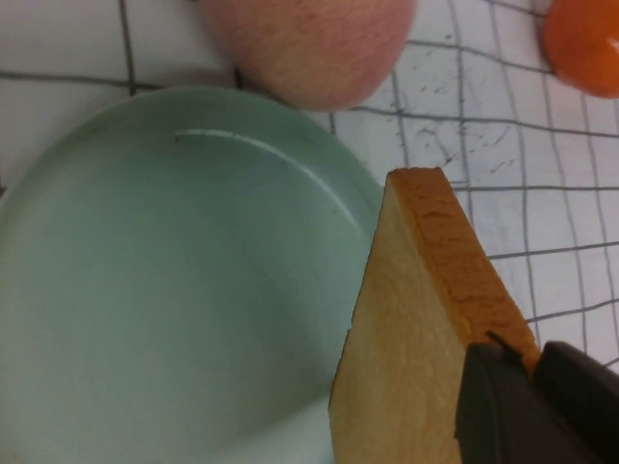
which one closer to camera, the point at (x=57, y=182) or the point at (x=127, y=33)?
The point at (x=57, y=182).
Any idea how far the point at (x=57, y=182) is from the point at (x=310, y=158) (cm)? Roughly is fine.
11 cm.
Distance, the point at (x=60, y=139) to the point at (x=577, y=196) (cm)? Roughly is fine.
34 cm.
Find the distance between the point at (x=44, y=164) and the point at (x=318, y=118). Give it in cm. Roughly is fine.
13 cm.
